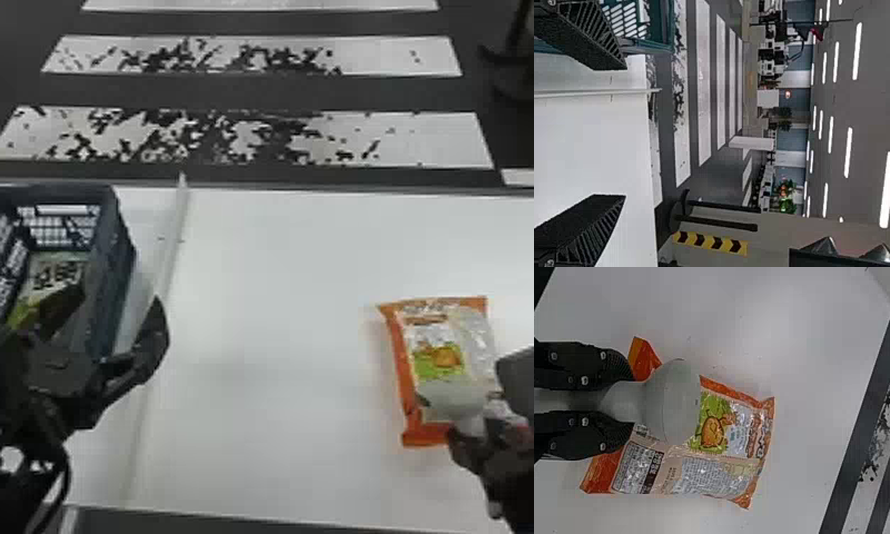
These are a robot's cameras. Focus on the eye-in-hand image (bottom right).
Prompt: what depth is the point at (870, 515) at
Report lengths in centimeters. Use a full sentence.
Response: The distance from the camera to the point at (870, 515) is 222 centimeters.

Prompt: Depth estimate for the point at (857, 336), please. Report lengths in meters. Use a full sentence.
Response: From the lens, the point at (857, 336) is about 0.51 meters away.

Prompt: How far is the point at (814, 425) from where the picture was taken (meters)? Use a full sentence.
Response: Seen from the camera, the point at (814, 425) lies at a depth of 0.47 meters.

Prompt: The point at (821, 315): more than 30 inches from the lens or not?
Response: No.

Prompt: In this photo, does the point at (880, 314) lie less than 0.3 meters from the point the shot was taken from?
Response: No.

